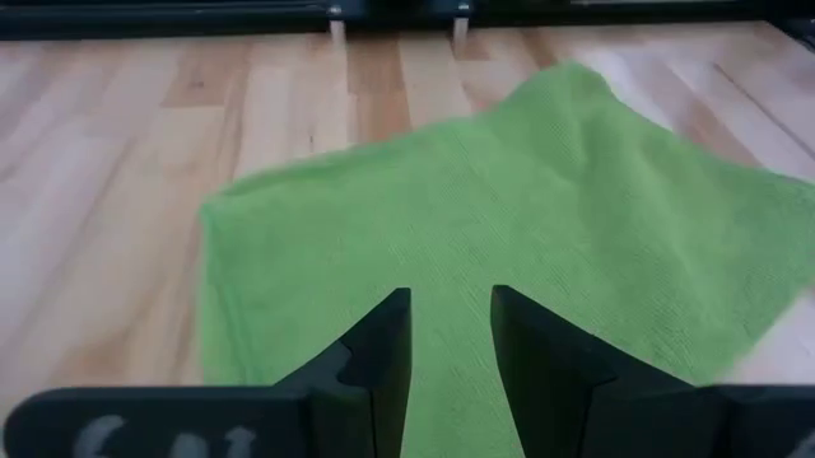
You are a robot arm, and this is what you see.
Prompt: How deep is the green towel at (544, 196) relative to the fingertips, in the gripper's pointing direction?
(a) 29 cm
(b) 13 cm
(c) 64 cm
(d) 6 cm
Response: (b)

Prompt: Lateral shift needed to align the end effector with the green towel?
(a) right 7 cm
(b) left 7 cm
Response: (a)

